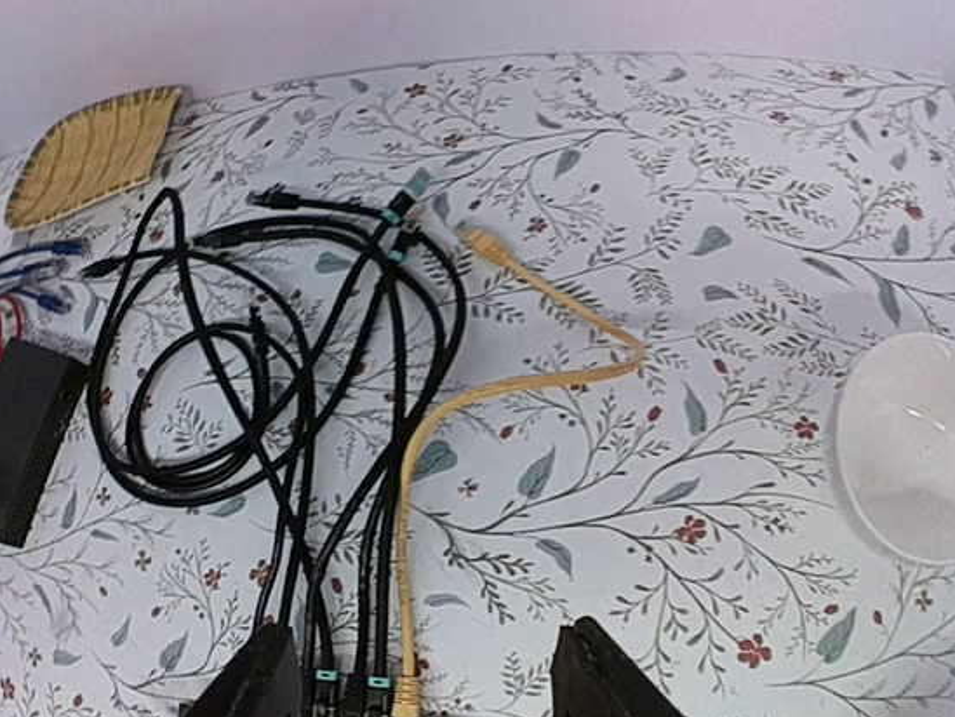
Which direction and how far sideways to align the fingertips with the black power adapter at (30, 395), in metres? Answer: Probably 0.311 m to the left.
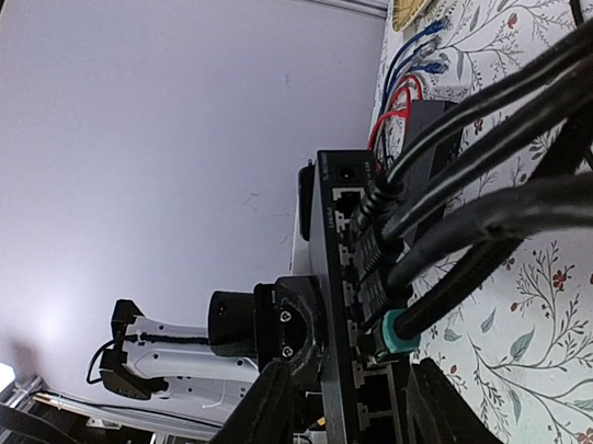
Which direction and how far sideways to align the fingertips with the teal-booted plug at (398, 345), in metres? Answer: Probably 0.012 m to the right.
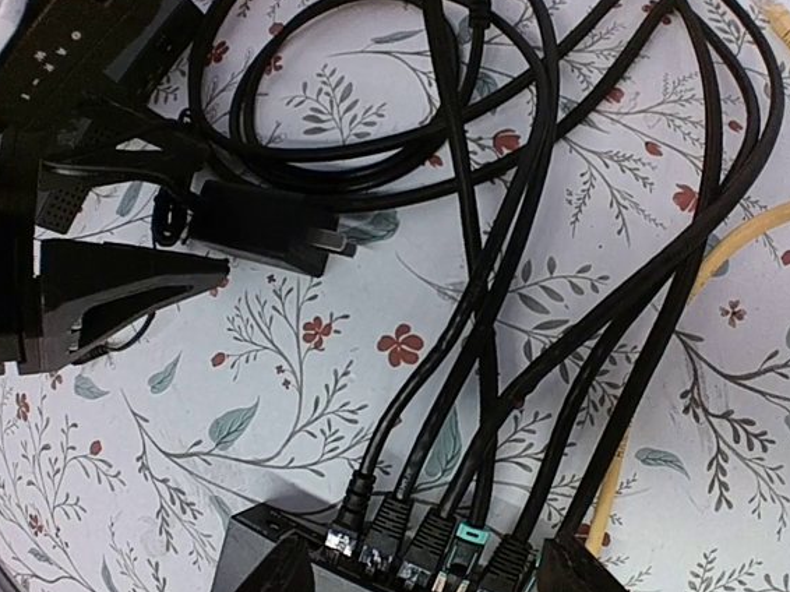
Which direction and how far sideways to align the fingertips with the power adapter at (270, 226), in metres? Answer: Probably 0.057 m to the left.
